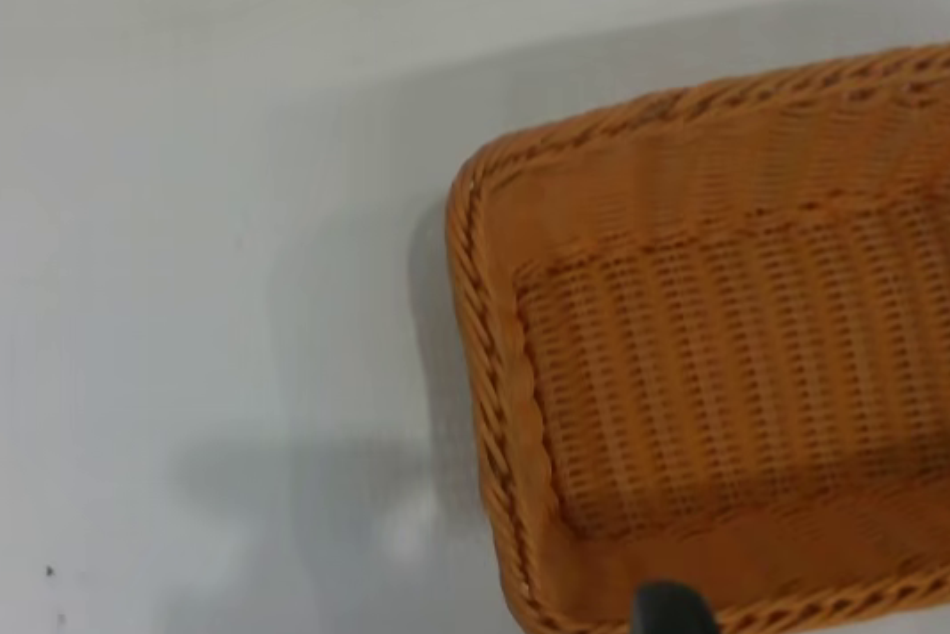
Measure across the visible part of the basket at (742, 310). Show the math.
Real size ≈ 21.3 cm
Edges: (724, 80), (808, 628)
Size in the image = sqrt((808 - 724)^2 + (628 - 80)^2) = 554 px
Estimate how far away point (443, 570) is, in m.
0.49
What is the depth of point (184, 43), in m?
0.50
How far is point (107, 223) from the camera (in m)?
0.49
